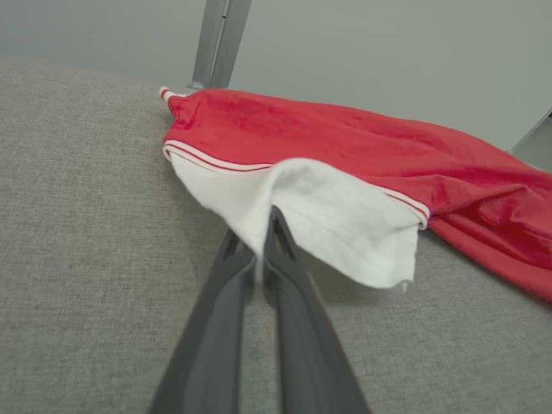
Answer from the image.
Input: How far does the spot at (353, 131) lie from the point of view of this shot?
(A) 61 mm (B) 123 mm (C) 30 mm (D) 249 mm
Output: D
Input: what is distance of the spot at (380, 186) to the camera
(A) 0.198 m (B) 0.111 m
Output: A
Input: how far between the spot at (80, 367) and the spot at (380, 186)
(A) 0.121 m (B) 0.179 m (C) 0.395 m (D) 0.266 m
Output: B
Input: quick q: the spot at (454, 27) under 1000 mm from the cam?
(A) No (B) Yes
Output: B
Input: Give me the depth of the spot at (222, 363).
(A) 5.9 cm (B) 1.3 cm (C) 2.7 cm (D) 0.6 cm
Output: A
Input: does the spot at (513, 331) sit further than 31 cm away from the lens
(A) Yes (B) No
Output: B
